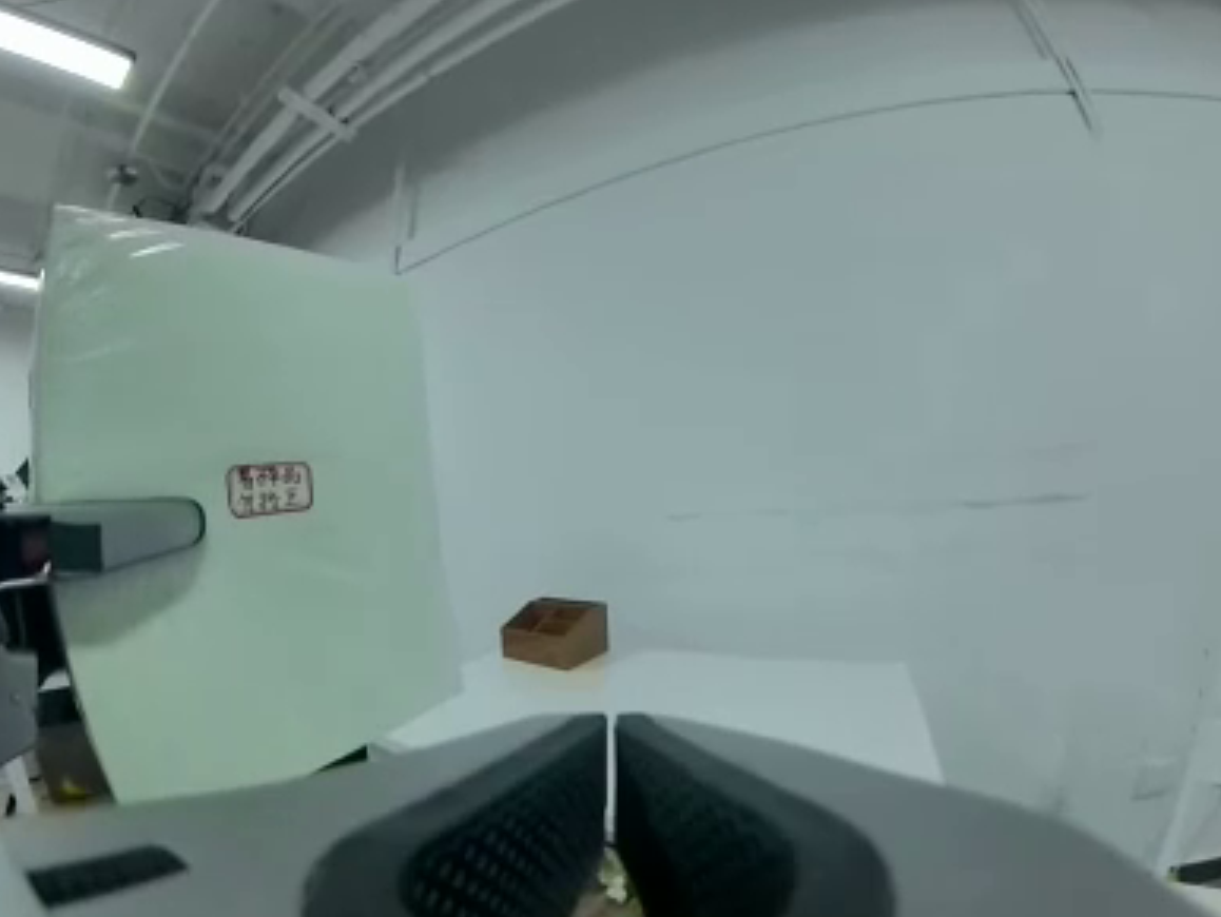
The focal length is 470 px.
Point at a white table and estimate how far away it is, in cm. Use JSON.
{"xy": [719, 697], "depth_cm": 80.3}
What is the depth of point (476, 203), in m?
1.76
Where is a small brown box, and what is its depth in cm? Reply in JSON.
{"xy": [551, 633], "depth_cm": 103.7}
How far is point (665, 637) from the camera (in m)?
1.28
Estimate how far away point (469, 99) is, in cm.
185.6
